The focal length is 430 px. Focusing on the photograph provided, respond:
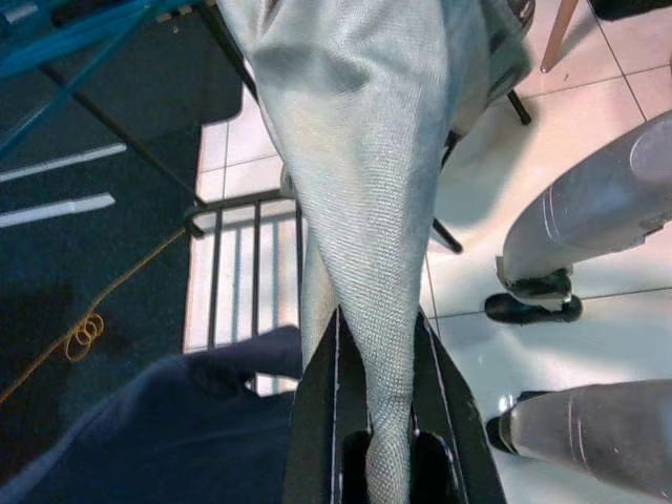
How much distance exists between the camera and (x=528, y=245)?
0.549m

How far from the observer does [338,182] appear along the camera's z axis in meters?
0.088

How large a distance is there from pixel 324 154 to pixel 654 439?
0.379 meters

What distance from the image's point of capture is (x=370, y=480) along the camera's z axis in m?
0.067

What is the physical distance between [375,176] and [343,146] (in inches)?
0.53

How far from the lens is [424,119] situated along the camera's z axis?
97 mm

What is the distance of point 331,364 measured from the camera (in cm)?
7.4

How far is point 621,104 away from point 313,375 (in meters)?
1.226

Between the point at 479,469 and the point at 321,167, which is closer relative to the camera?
the point at 479,469

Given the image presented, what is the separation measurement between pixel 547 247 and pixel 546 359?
0.415m

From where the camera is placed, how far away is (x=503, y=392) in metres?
0.828

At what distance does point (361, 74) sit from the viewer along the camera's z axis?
103 millimetres

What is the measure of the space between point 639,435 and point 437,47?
378 millimetres

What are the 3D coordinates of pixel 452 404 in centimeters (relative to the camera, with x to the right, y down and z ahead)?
(1.9, 2.5, 7.0)

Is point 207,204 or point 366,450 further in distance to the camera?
point 207,204

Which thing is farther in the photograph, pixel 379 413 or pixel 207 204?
pixel 207 204

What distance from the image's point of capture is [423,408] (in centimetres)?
6.9

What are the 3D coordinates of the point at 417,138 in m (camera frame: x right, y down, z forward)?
(0.017, -0.024, 0.092)

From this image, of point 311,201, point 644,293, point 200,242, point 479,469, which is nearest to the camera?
point 479,469

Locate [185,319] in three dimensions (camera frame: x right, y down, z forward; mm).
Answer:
(-370, 164, 1049)

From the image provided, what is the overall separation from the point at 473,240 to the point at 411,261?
936 millimetres

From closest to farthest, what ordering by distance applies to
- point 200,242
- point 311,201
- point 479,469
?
point 479,469
point 311,201
point 200,242

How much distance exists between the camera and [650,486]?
0.342 m
